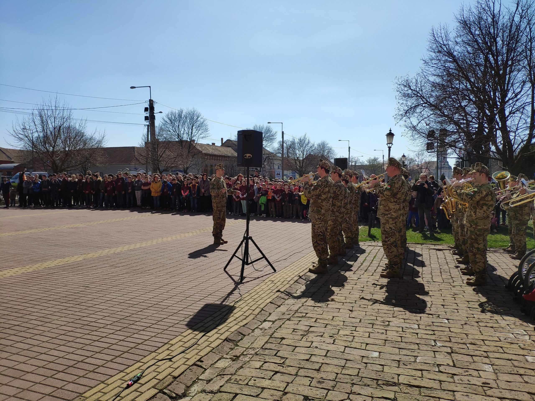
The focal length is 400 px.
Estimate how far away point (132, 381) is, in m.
3.555
